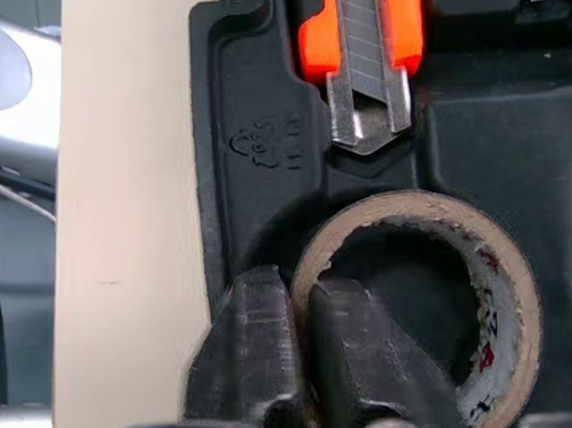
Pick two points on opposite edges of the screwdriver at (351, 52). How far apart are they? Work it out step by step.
Real span ≈ 2.7 cm
Endpoints: (298, 55), (423, 50)
Span in the image = √((423 - 298)² + (55 - 50)²) = 125 px
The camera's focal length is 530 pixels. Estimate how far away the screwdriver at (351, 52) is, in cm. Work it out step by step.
Distance = focal length × real span / span in the image = 530 × 2.7 / 125 = 11.4 cm
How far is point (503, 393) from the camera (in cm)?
9.5
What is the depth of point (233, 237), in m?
0.107
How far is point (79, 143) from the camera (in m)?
0.145
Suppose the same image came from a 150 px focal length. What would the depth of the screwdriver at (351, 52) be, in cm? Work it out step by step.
Distance = focal length × real span / span in the image = 150 × 2.7 / 125 = 3.2 cm
